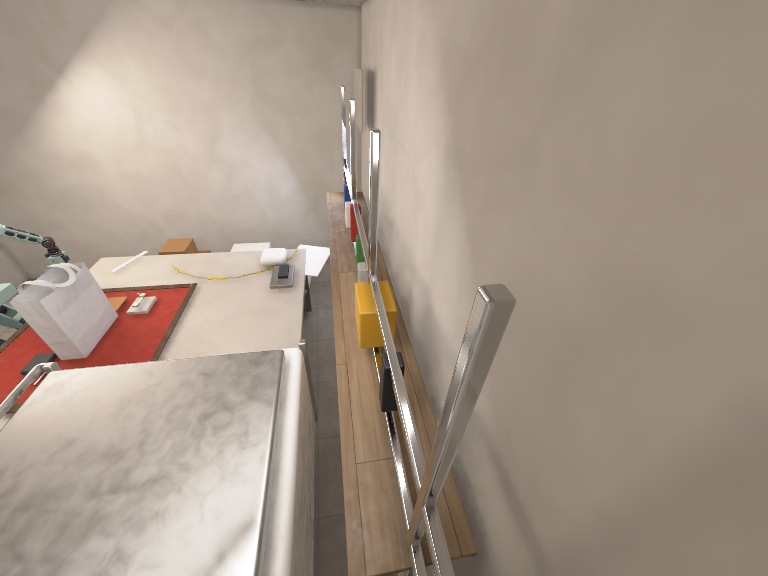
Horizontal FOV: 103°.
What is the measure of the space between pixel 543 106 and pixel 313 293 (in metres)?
3.322

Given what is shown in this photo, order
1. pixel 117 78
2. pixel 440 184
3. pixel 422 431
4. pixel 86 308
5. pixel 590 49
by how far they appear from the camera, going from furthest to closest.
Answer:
1. pixel 117 78
2. pixel 86 308
3. pixel 422 431
4. pixel 440 184
5. pixel 590 49

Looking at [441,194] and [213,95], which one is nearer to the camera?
[441,194]

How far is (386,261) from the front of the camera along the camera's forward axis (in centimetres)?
231.8

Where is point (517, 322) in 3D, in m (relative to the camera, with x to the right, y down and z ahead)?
(0.303, 0.078, 0.692)

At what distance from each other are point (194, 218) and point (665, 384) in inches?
164.59

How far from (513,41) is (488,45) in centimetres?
11.7

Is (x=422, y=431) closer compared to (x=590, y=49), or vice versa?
(x=590, y=49)

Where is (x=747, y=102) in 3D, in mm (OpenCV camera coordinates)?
(350, -179, 294)

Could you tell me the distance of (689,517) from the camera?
36.8 centimetres

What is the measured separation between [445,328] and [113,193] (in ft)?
12.915

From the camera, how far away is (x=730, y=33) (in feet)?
0.992

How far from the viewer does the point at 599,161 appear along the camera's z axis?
457 millimetres

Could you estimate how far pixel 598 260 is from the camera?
0.470 meters

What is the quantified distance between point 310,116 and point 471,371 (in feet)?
11.270

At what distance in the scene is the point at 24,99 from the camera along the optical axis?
268.9cm

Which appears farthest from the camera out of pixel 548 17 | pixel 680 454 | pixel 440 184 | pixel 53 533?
pixel 440 184

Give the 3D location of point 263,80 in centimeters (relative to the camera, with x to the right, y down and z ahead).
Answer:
(-114.3, -196.9, 289.1)

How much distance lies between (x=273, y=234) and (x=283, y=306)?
1828mm

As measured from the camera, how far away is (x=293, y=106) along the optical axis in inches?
120.32

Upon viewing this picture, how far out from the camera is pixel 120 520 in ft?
2.380

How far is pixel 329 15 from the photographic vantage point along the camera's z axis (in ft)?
8.841

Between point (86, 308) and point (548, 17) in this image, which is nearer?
point (548, 17)
